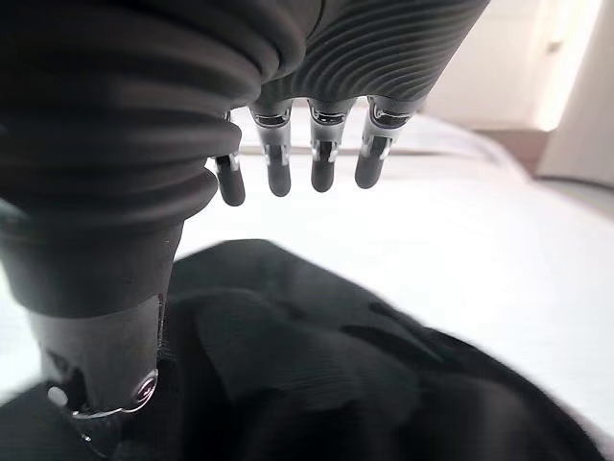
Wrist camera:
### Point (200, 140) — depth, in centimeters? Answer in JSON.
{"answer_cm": 6.1}

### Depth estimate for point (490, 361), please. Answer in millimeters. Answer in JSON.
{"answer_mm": 182}

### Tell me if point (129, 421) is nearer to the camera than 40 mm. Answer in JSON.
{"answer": false}

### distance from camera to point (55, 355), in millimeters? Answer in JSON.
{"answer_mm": 72}

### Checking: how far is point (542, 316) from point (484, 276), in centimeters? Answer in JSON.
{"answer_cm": 5.4}

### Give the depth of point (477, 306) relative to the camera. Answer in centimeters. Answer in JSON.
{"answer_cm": 23.6}

